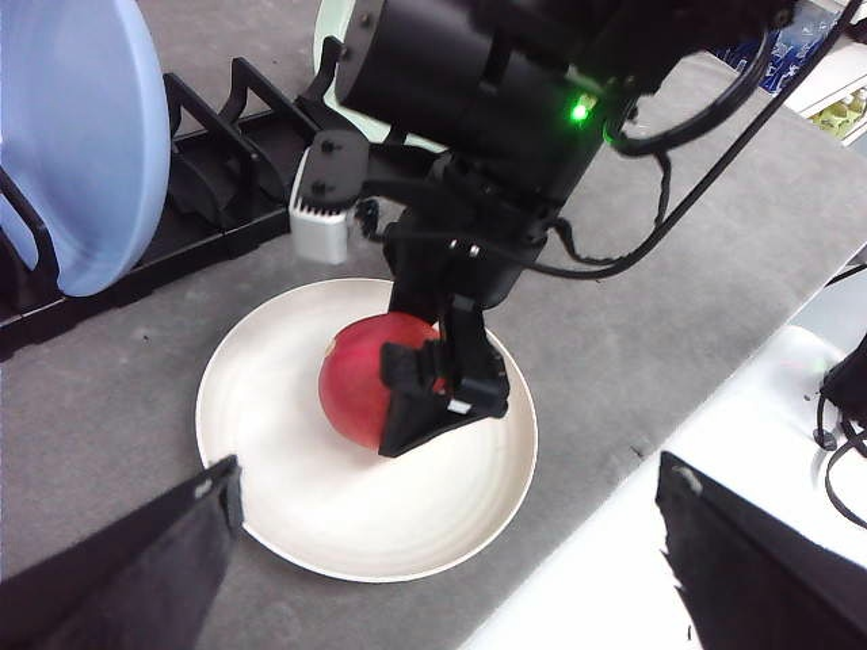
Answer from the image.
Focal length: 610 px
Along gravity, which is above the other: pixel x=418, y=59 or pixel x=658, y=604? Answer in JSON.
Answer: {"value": "pixel x=418, y=59"}
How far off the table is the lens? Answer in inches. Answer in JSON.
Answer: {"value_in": 13.6}
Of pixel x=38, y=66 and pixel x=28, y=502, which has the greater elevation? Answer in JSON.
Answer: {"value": "pixel x=38, y=66"}
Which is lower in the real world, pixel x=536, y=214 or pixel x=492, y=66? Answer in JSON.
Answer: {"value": "pixel x=536, y=214"}
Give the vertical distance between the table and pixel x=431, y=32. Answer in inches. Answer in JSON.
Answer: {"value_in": 9.6}
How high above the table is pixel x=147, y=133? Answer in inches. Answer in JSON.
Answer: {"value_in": 5.5}
